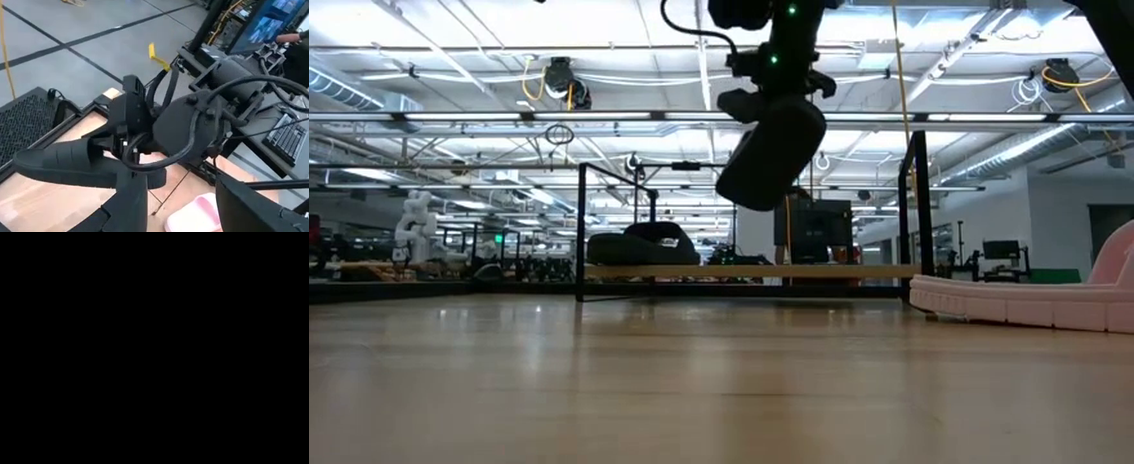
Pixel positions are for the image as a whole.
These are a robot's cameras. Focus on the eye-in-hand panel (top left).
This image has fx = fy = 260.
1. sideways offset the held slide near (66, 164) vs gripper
Lining my fingers up with the held slide near (66, 164) takes a sideways move of 14.5 centimetres left.
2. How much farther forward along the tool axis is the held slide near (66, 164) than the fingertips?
To be level with the held slide near (66, 164), the gripper must still advance 23.8 centimetres.
